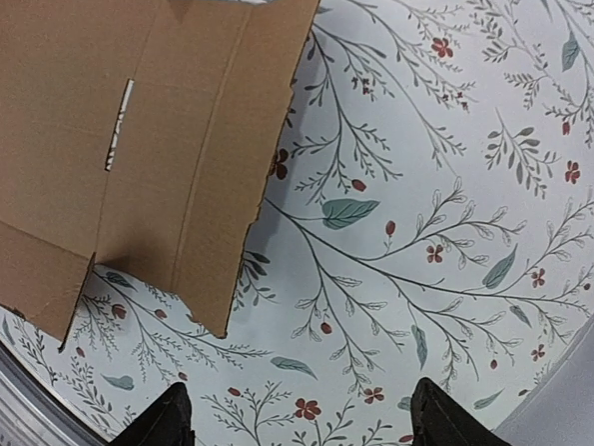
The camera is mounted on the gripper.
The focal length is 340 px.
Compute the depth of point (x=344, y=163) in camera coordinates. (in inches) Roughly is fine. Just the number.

7

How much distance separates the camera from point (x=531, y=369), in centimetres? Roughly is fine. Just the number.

20

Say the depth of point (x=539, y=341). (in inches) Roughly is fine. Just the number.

8

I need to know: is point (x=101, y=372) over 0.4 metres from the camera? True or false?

false

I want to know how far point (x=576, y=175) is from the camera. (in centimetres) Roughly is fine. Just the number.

18

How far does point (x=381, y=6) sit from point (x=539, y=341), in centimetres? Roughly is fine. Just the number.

26

